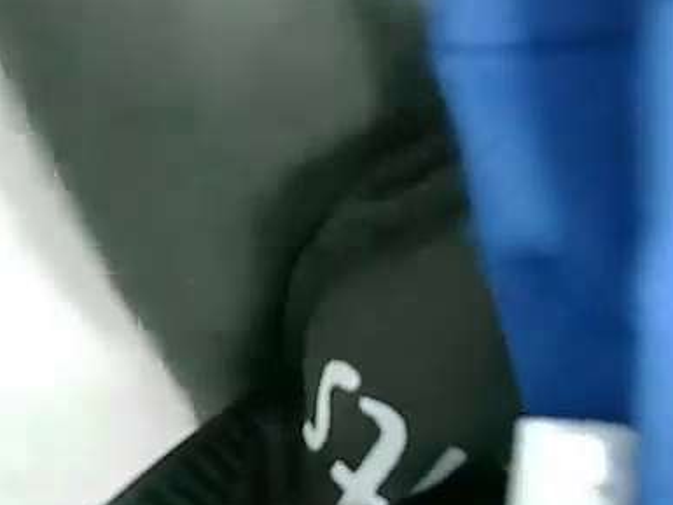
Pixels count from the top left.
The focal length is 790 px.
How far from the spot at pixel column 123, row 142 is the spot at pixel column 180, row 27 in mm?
19 mm
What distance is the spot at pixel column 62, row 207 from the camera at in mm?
125 mm
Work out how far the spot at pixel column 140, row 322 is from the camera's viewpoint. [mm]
133 mm
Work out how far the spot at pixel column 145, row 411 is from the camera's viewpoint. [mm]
140 mm
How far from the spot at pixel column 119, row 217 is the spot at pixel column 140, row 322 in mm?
19 mm
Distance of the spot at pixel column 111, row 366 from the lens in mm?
136 mm
